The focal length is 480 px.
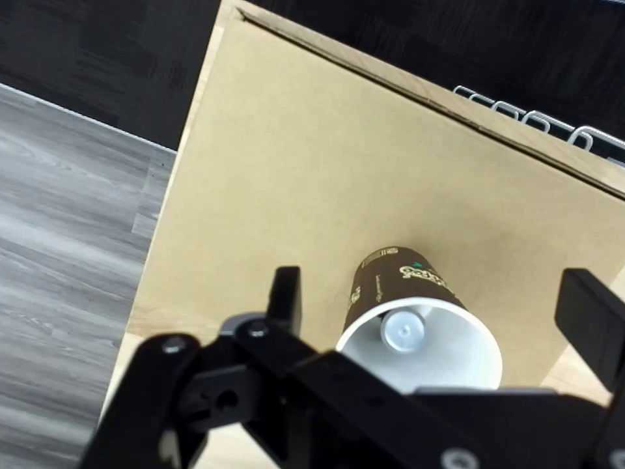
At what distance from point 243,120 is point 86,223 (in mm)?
1194

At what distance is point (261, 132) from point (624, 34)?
121.4cm

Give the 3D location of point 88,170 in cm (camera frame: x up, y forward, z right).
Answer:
(17.0, 130.4, -59.1)

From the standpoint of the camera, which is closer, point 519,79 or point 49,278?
point 519,79

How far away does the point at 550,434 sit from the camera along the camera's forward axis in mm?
82

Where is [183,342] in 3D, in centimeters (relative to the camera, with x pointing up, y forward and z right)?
(-2.4, 11.0, -2.9)

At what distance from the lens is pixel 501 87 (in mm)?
1184

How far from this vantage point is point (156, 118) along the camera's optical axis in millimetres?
1249

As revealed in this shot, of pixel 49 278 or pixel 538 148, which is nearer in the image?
pixel 538 148

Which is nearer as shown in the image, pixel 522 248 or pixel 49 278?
pixel 522 248

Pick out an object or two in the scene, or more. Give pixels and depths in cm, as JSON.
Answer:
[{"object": "cup", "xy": [397, 280], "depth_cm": 26.8}]

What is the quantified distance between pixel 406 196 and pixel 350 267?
0.065 m

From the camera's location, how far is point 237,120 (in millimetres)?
312

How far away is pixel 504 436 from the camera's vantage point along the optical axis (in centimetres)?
8.3

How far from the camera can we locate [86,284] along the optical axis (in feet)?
4.675

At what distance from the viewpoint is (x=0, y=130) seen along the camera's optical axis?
4.192 ft

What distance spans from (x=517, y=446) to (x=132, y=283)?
1451mm

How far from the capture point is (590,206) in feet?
1.052
